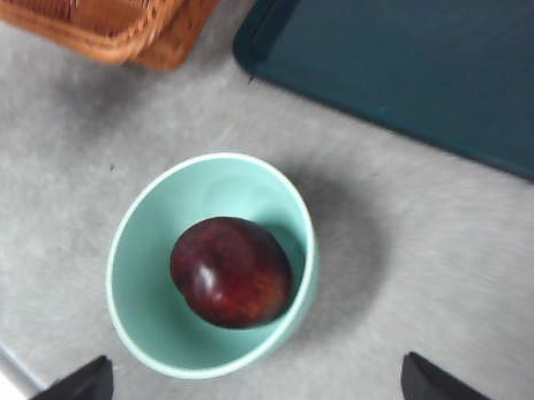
Question: After going 50 centimeters forward, am I still short of the dark teal tray at (490,66)? Return JSON.
Answer: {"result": false}

Question: After going 20 centimeters forward, am I still short of the plum at (231,271)? Return JSON.
Answer: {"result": false}

Question: After going 50 centimeters forward, am I still short of the green bowl at (233,185)? Return JSON.
Answer: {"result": false}

Question: With a tolerance of 2.4 centimeters, is the gripper pointed at the plum at (231,271)? Return JSON.
Answer: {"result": false}

Question: up or down, end-effector frame, gripper line to the dark teal tray at (490,66), how far
(Unit: cm) Return JSON. Use signs: + is down.
Answer: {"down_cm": -6.0}

Question: Is the arm lined up on the green bowl at (233,185), give or take 3 centimeters? Return JSON.
Answer: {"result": true}

Question: left or right of the jaws: the dark teal tray at (490,66)
Return JSON.
Answer: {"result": "right"}

